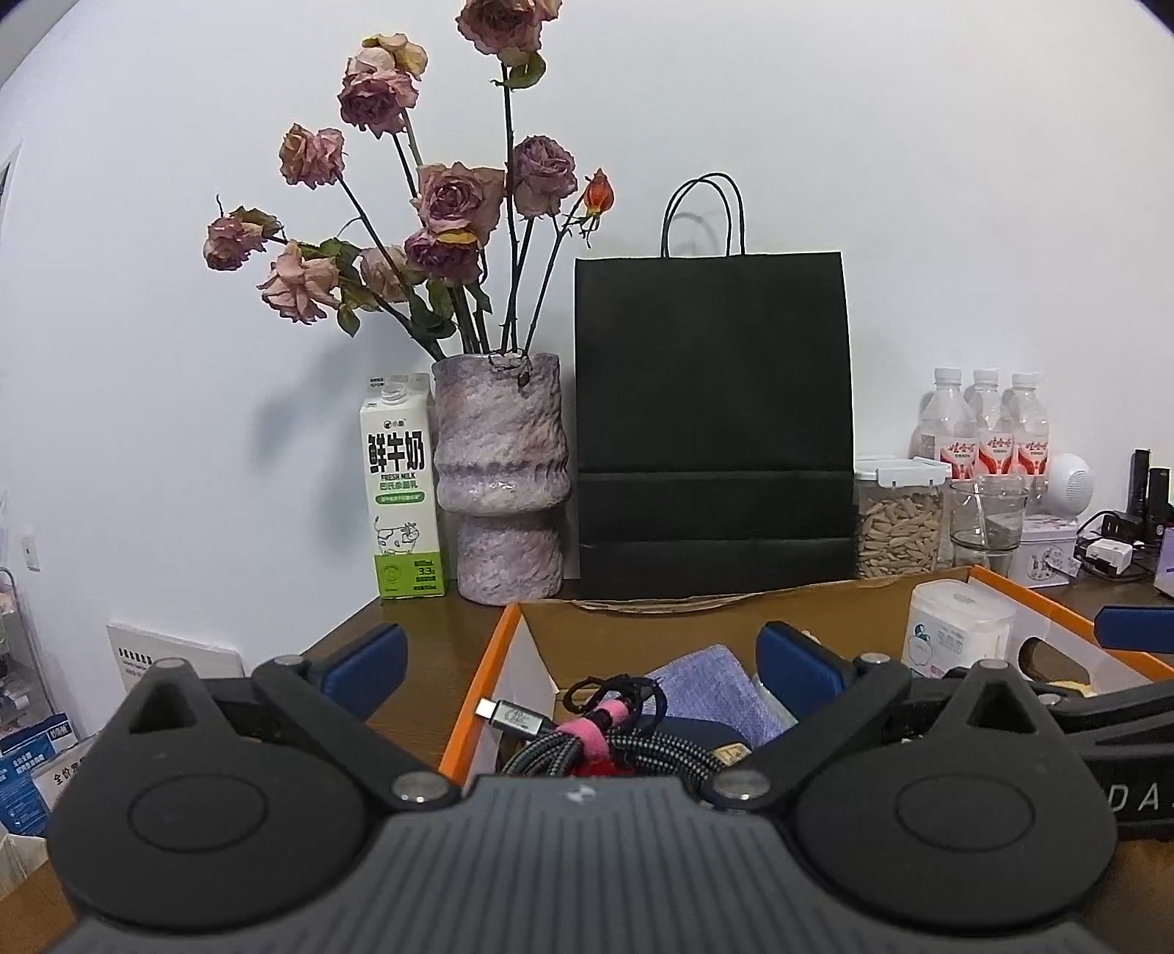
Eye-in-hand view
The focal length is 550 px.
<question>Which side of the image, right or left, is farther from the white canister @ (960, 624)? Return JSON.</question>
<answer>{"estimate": "left"}</answer>
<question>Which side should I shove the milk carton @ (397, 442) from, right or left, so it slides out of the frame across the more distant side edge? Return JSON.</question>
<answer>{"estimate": "left"}</answer>
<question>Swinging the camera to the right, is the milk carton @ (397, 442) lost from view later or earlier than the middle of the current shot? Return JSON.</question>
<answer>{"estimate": "earlier"}</answer>
